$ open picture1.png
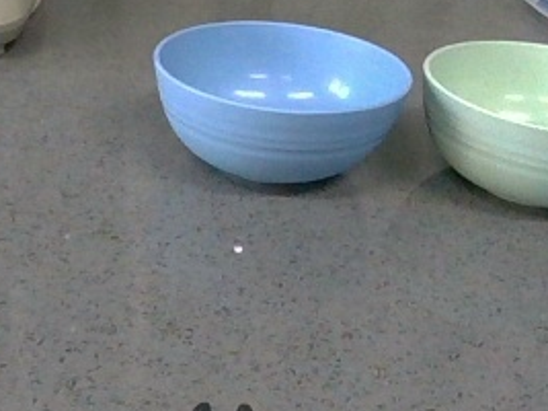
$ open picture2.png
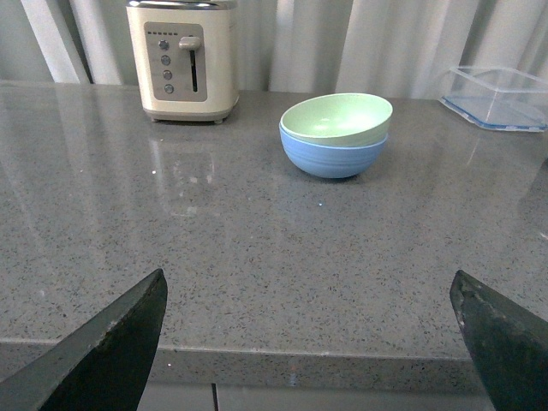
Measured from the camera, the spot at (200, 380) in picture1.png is 295 mm away.
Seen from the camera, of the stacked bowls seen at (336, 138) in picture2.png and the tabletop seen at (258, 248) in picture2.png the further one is the stacked bowls.
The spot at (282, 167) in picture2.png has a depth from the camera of 449 mm.
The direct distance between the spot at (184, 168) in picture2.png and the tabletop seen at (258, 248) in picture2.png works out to 189 mm.
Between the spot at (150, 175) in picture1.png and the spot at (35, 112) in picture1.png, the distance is 107 mm.
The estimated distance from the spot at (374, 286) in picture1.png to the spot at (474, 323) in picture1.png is 44 mm.
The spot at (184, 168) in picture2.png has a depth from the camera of 442 mm.
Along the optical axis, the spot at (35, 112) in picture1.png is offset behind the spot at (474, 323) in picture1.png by 137 mm.
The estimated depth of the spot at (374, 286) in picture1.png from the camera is 367 mm.
